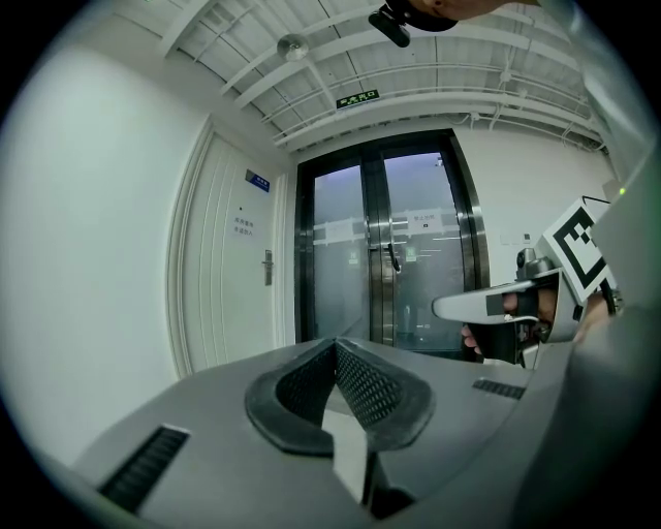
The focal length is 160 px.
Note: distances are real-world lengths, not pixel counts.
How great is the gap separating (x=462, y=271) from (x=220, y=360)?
2.053 metres

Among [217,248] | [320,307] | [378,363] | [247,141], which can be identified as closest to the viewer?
[378,363]

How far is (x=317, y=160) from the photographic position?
5.636ft

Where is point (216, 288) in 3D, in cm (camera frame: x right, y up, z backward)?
(-79.9, -17.1, -93.9)

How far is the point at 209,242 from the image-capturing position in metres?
0.901

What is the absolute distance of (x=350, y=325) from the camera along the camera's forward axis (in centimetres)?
152.6

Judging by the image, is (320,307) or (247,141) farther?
(320,307)

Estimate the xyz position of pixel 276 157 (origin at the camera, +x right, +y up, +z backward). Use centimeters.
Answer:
(-59.6, 116.1, -145.4)

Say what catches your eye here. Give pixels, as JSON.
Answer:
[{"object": "green sign", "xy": [355, 97]}]

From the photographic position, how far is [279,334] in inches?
55.82

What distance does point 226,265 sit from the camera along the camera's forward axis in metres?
1.022

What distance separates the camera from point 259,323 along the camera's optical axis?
1.260 metres

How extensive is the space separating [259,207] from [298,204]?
1.849ft

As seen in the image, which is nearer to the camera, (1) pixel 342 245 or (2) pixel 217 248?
(2) pixel 217 248

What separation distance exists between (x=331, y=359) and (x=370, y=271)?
1.408 m

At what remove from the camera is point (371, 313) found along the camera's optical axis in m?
1.407

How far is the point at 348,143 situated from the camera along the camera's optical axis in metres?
1.556

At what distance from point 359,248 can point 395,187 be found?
71.6cm
